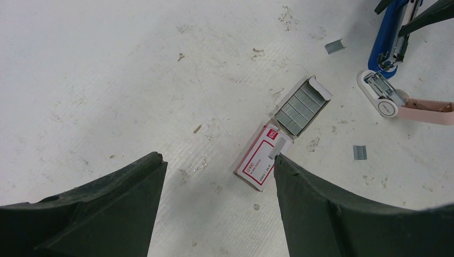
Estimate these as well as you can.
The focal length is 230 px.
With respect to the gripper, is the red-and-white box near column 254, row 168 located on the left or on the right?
right
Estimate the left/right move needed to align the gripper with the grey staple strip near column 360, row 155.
right by 17.0 centimeters
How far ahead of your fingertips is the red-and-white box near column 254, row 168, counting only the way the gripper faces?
4.3 centimeters
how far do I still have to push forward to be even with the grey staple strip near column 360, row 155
7.8 centimeters
